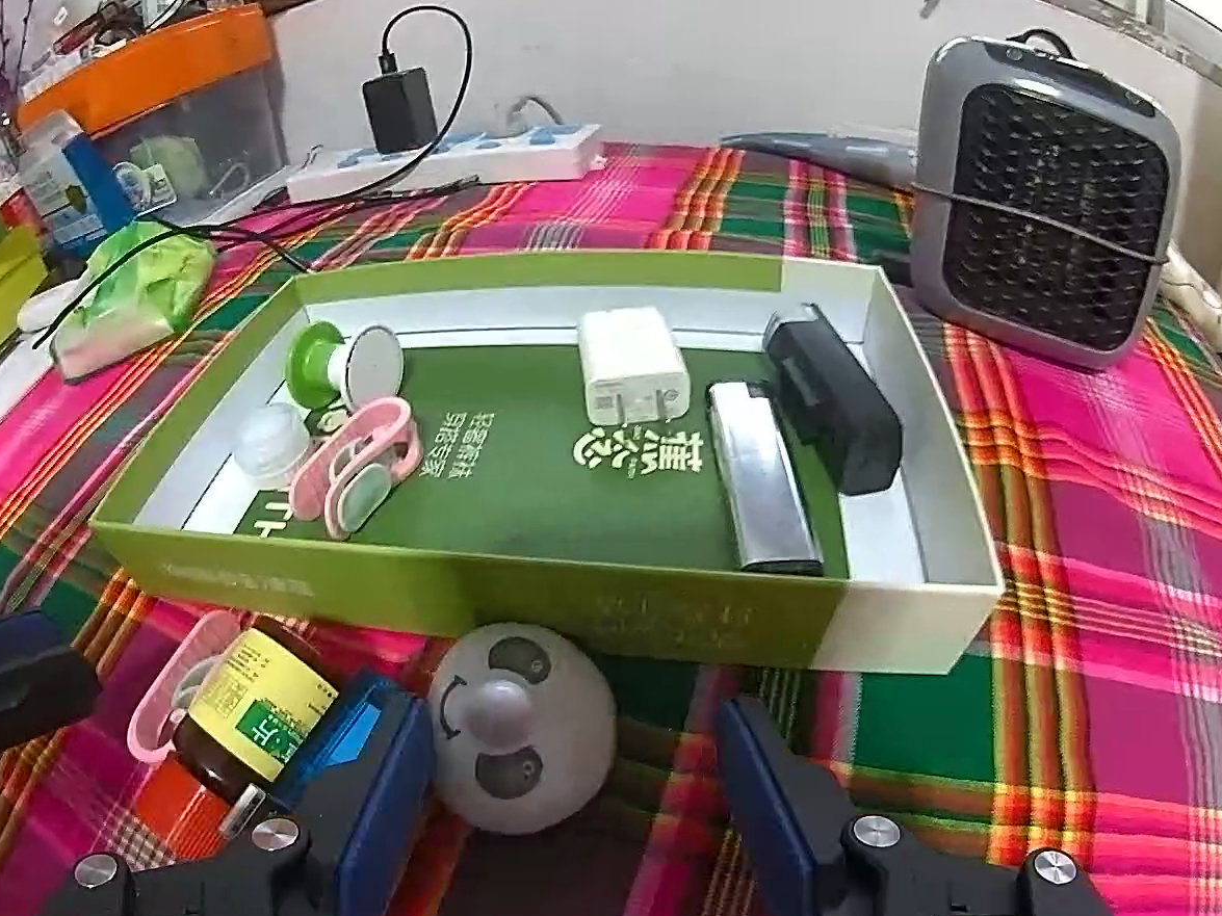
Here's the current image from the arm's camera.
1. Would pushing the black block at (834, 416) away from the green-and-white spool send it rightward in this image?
yes
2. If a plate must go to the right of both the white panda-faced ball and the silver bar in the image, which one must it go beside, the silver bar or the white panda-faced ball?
the silver bar
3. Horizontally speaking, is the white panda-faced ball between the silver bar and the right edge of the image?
no
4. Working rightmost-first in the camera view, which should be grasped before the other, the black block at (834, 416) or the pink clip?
the black block
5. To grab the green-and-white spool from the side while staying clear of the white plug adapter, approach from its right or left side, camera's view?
left
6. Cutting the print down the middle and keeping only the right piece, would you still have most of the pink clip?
no
